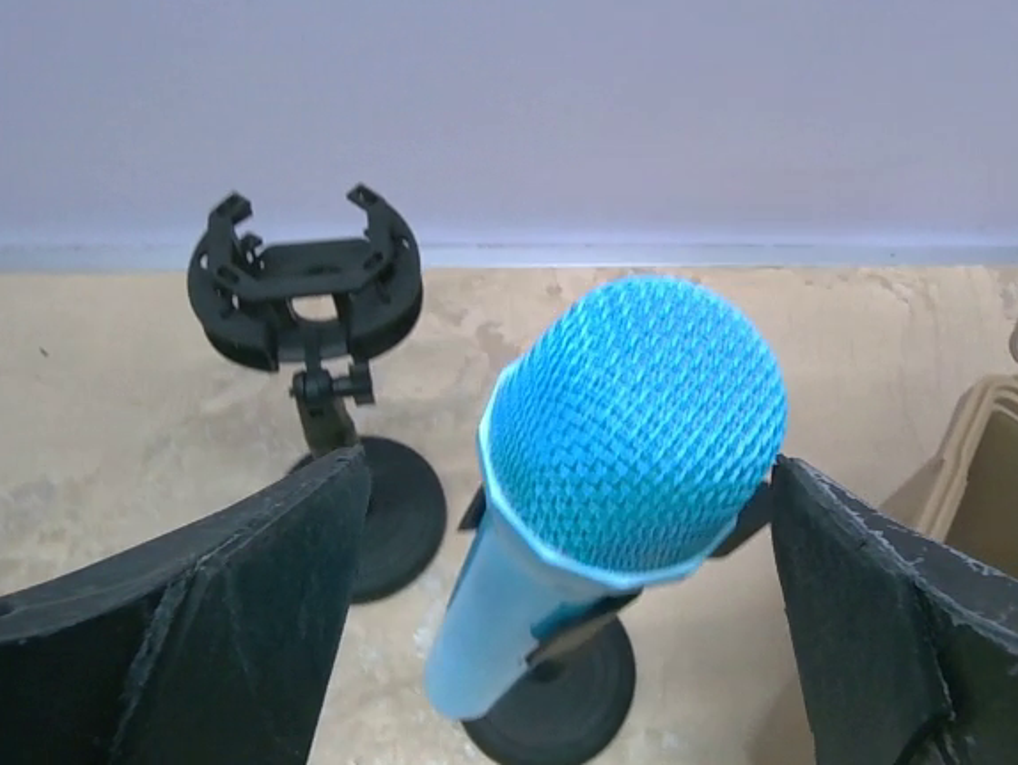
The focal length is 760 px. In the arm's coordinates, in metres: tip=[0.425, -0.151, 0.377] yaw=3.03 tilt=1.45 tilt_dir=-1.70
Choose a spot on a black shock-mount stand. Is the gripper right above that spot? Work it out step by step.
Black shock-mount stand: at (252, 281)
Going straight down, the gripper lands at: (570, 470)
Error right in the image ≈ -0.131 m
Error up in the image ≈ 0.151 m
Image right, in the arm's axes = (cos(yaw), sin(yaw)) = (cos(3.03), sin(3.03)) = (-0.994, 0.111)
Image up, in the arm's axes = (-sin(yaw), cos(yaw)) = (-0.111, -0.994)
Move = error right · image right + error up · image up = -0.131 · (-0.994, 0.111) + 0.151 · (-0.111, -0.994) = (0.113, -0.165) m
Target = tip + move = (0.425, -0.151) + (0.113, -0.165) = (0.538, -0.316) m
Length of the move = √(0.113² + (-0.165)²) = 0.200 m
Lined up (within 0.02 m)? 0.200 ≥ 0.02, so no
